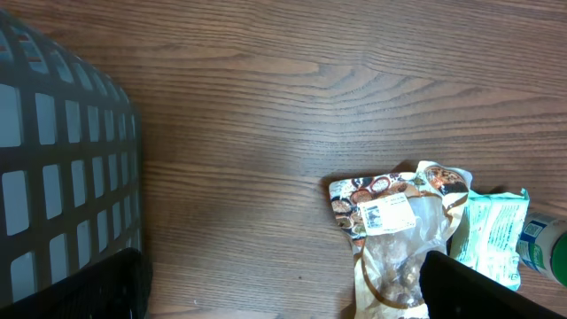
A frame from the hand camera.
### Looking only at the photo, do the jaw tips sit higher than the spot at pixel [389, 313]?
Yes.

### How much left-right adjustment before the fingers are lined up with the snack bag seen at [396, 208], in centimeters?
That's 11.2 centimeters to the right.

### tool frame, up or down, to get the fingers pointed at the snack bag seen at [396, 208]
The gripper should go down.

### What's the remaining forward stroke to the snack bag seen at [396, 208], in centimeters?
16.7 centimeters from the fingertips.

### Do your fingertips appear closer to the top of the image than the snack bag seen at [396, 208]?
No.

